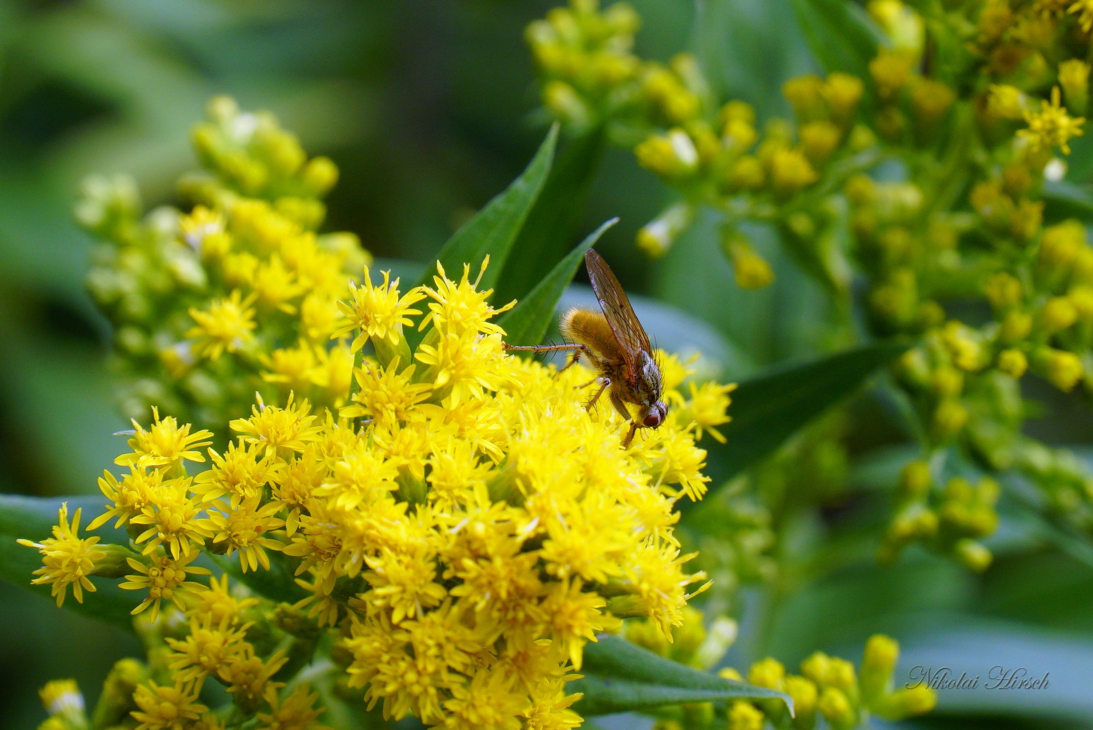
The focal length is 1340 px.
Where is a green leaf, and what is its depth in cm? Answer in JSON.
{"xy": [649, 682], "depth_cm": 6.3}
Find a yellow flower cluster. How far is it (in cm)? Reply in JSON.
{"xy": [224, 274], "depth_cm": 7.8}
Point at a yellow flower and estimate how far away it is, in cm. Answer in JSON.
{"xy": [65, 558], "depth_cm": 6.2}
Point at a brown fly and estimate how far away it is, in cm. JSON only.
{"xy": [612, 349], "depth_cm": 7.1}
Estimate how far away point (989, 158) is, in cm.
8.1
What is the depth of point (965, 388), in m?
0.085
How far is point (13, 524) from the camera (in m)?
0.065
